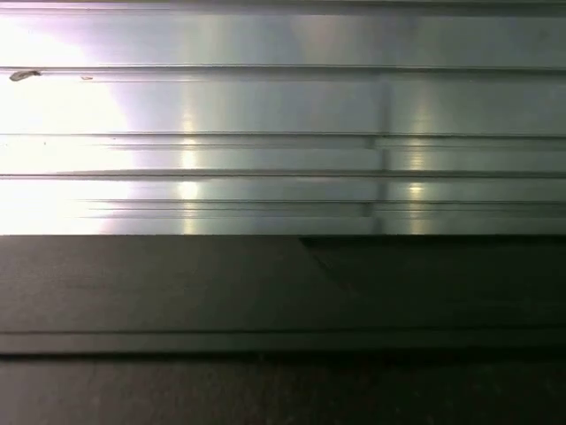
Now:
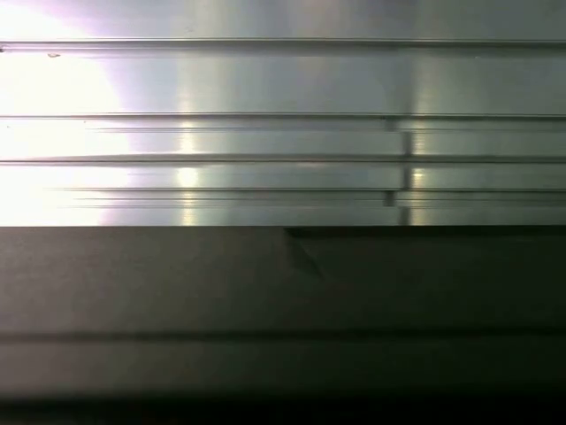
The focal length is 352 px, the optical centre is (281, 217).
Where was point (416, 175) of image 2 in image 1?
[401, 191]
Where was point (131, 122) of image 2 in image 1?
[136, 139]
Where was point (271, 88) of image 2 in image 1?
[270, 110]
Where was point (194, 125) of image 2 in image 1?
[196, 143]
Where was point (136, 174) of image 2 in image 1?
[140, 188]
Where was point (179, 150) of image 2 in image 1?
[182, 165]
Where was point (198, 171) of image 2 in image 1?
[199, 184]
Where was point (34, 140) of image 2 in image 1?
[40, 155]
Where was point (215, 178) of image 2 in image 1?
[214, 191]
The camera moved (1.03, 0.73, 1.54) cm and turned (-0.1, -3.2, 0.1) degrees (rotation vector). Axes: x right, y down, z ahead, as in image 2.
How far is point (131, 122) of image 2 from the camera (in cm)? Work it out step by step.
Match in image 1: (136, 139)
Lens distortion: small
Without the rotation = (136, 139) rotated by (0.1, 3.2, -0.1) degrees = (158, 140)
Shift in x = 158 - 131 = 27 px
Pixels from centre = 158 - 281 = -123 px
Depth = (focal length * move right - pixels from centre * move ahead) / shift = (352 * 1.03 - (-123) * 1.54) / 27 = (362.56 - (-189.42)) / 27 = 551.98 / 27 = 20.4 cm
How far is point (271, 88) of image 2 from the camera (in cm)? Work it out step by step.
Match in image 1: (270, 110)
Lens distortion: small
Without the rotation = (270, 110) rotated by (0.1, 3.2, -0.1) degrees = (289, 109)
Shift in y = 109 - 88 = 21 px
Pixels from centre = 109 - 217 = -108 px
Depth = (focal length * move down - pixels from centre * move ahead) / shift = (352 * 0.73 - (-108) * 1.54) / 21 = (256.96 - (-166.32)) / 21 = 423.28 / 21 = 20.2 cm
